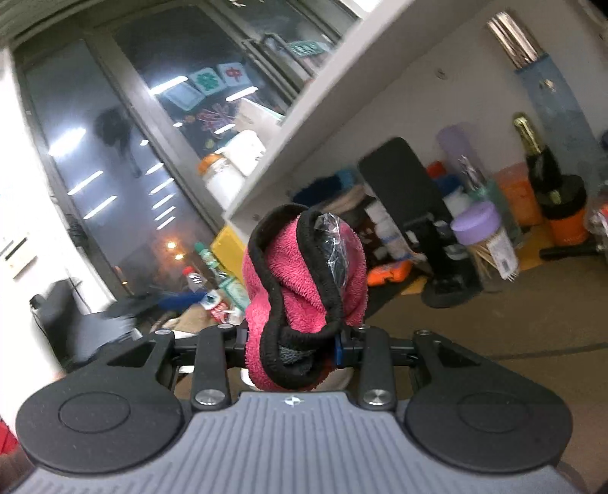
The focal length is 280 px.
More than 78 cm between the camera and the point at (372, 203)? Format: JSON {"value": false}
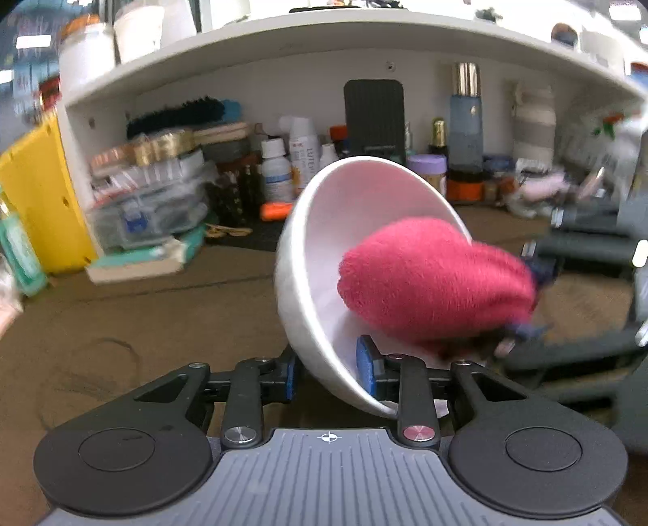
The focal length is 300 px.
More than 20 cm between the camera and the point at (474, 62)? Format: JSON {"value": true}
